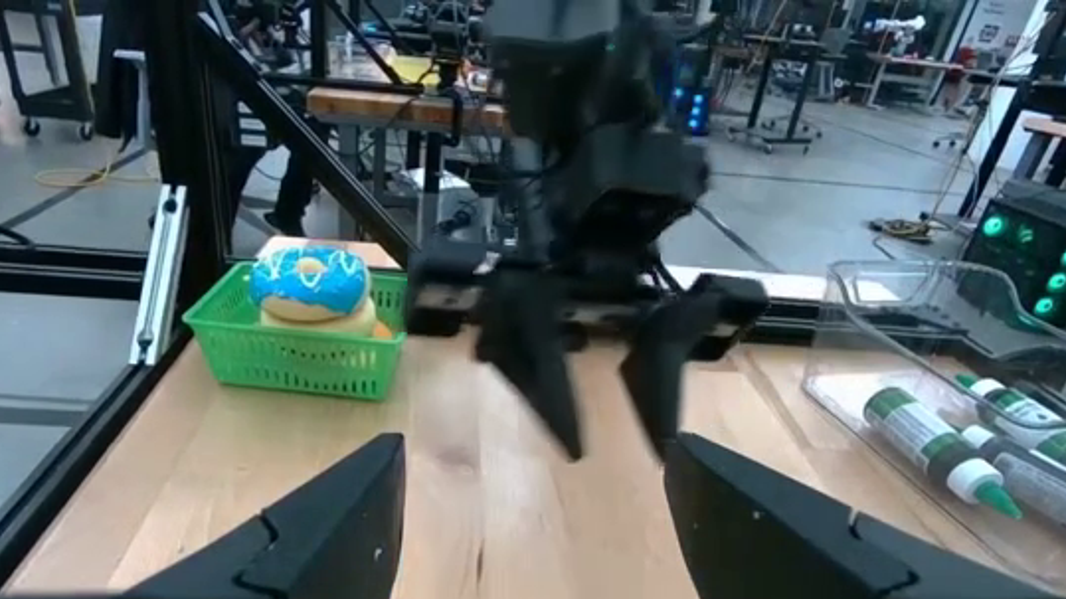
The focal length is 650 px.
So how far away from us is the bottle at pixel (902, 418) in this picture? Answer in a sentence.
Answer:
The bottle at pixel (902, 418) sits 0.437m from the camera.
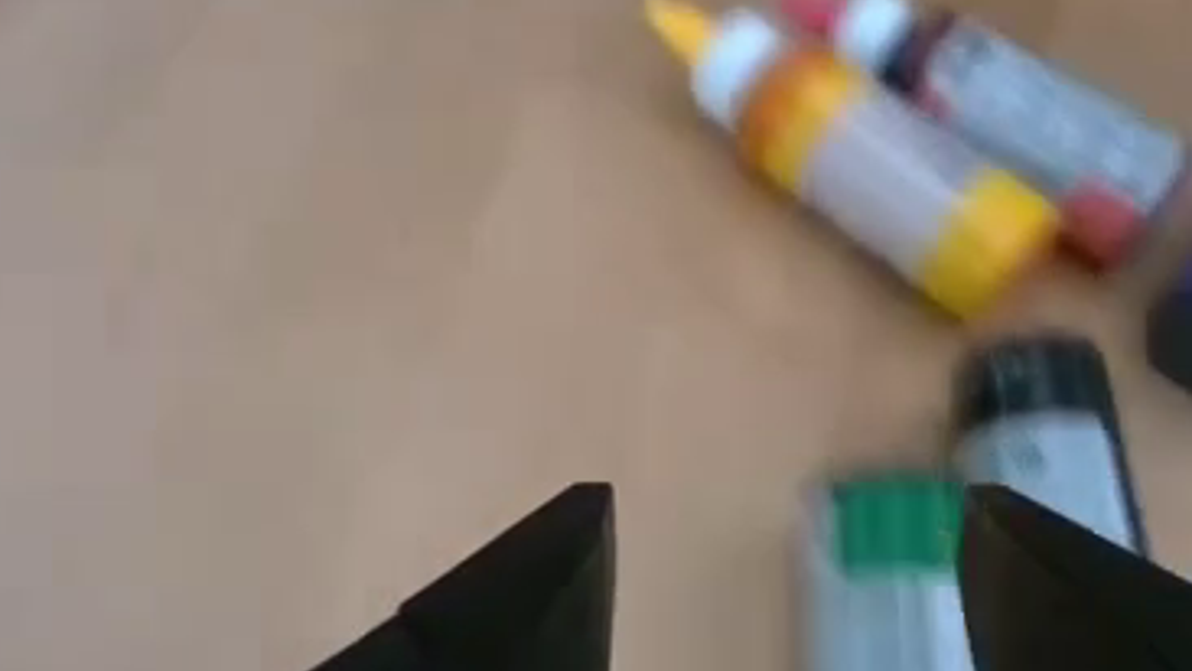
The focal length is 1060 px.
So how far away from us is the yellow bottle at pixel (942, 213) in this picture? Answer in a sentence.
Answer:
The yellow bottle at pixel (942, 213) sits 0.249m from the camera.
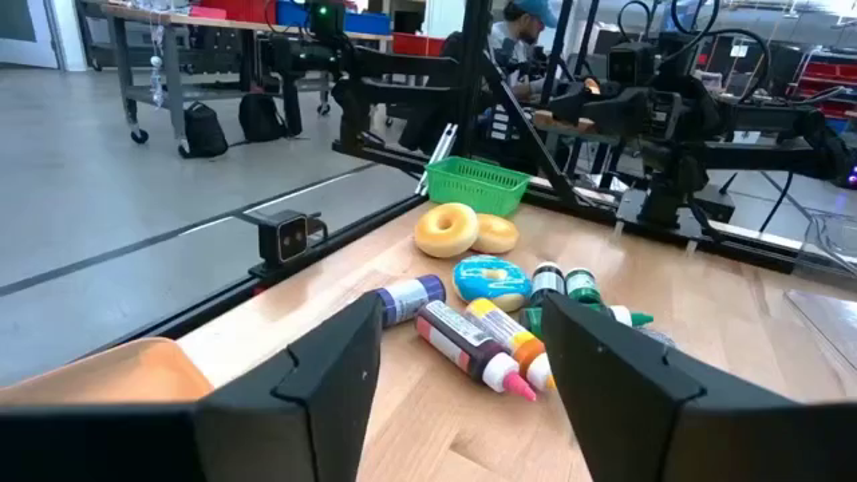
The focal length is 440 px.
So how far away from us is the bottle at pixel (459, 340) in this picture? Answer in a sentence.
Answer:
The bottle at pixel (459, 340) sits 0.350m from the camera.
